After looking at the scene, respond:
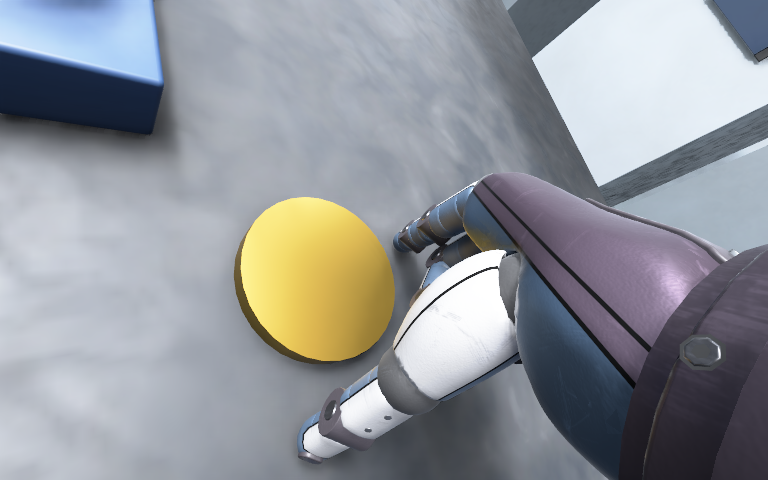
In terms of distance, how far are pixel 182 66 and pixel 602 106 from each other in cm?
171.1

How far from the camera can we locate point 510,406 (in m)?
0.193

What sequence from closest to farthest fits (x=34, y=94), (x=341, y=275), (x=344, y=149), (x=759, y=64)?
1. (x=34, y=94)
2. (x=341, y=275)
3. (x=344, y=149)
4. (x=759, y=64)

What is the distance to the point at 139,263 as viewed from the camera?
113 millimetres

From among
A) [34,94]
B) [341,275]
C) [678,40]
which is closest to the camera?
[34,94]

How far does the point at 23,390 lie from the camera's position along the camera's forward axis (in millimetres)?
87

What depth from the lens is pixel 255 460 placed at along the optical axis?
0.110m

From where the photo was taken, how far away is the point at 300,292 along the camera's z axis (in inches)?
5.29

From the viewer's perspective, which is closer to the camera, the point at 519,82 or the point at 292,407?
the point at 292,407

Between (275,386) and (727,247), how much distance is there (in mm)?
1597

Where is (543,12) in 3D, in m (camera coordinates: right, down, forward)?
(0.828, -1.180, 1.836)

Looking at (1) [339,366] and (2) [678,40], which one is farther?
(2) [678,40]

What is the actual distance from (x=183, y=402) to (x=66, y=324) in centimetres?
3.8

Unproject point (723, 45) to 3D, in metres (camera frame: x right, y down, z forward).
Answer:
(1.142, -0.654, 1.190)

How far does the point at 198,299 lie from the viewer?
0.391ft

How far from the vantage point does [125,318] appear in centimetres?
10.5

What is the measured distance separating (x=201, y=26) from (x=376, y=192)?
115 millimetres

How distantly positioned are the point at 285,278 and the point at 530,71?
1.677 feet

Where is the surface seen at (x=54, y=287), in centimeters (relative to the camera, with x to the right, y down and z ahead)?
(-9.1, 1.3, 9.8)

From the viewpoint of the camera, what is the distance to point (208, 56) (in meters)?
0.163

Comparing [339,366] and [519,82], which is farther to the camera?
[519,82]

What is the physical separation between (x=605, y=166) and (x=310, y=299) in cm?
165.8

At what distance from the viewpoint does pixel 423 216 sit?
154mm
